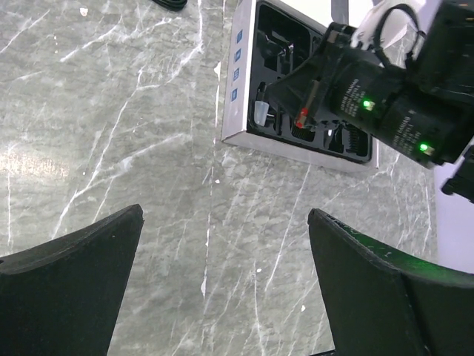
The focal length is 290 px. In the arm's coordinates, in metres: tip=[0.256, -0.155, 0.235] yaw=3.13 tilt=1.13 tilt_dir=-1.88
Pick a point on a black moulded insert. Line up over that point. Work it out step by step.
Black moulded insert: pixel (285, 41)
Going straight down, the gripper lands at: (128, 220)
Error right in the picture ≈ 0.217 m
Error up in the picture ≈ 0.293 m
Picture right, in the arm's axes = (cos(yaw), sin(yaw)) = (cos(3.13), sin(3.13)) = (-1.000, 0.012)
Picture up, in the arm's axes = (-sin(yaw), cos(yaw)) = (-0.012, -1.000)
Move = error right × picture right + error up × picture up = 0.217 × (-1.000, 0.012) + 0.293 × (-0.012, -1.000) = (-0.221, -0.290) m
New position = tip + move = (0.256, -0.155) + (-0.221, -0.290) = (0.035, -0.445) m
Length of the move = √((-0.221)² + (-0.290)²) = 0.365 m
Lined up to begin with (within 0.02 m)? 0.365 ≥ 0.02, so no
